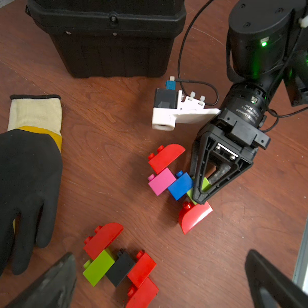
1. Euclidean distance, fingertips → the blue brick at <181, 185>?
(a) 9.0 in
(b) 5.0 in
b
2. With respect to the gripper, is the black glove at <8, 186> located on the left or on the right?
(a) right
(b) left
b
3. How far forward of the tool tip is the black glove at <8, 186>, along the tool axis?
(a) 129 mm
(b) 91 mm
a
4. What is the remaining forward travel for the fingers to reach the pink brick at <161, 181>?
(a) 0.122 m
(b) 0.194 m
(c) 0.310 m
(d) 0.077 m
a
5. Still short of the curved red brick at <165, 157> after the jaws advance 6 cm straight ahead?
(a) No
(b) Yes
b
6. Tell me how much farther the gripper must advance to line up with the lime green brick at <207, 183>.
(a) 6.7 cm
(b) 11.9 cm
b
